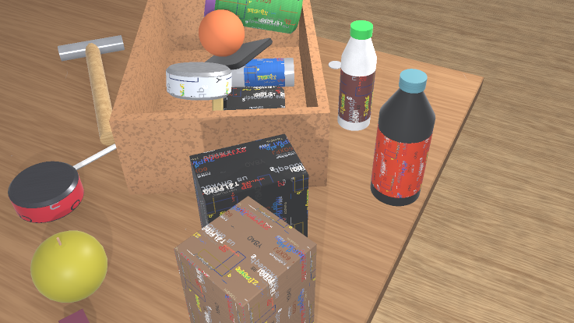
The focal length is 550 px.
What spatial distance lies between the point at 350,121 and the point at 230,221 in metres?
0.441

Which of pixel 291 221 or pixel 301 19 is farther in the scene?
pixel 301 19

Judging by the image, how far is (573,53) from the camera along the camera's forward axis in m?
2.579

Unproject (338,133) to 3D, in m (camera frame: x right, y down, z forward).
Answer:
(0.076, -0.041, 0.814)

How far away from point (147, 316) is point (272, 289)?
267 mm

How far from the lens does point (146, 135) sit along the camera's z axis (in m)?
0.659

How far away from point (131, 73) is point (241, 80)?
0.203 m

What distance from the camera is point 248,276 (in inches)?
14.37

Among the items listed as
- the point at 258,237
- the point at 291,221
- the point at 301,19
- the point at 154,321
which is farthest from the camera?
the point at 301,19

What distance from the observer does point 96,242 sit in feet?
1.942

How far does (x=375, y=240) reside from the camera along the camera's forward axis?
0.657 metres

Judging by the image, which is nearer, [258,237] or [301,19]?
[258,237]

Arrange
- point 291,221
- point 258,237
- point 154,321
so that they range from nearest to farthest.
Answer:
point 258,237 → point 291,221 → point 154,321

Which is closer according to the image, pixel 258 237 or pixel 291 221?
pixel 258 237

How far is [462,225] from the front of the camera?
177.6 cm

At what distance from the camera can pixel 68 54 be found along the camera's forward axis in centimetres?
96.7

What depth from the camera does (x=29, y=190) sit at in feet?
2.229

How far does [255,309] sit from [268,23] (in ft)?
1.884

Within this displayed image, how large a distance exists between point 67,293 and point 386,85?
1.918 ft

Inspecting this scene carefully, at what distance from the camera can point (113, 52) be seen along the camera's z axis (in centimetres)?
100.0

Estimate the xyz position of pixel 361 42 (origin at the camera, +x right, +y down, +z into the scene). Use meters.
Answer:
(0.100, -0.159, 0.735)

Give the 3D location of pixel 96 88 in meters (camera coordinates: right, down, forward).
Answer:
(-0.301, -0.115, 0.868)

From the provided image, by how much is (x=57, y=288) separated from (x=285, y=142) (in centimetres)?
27.5
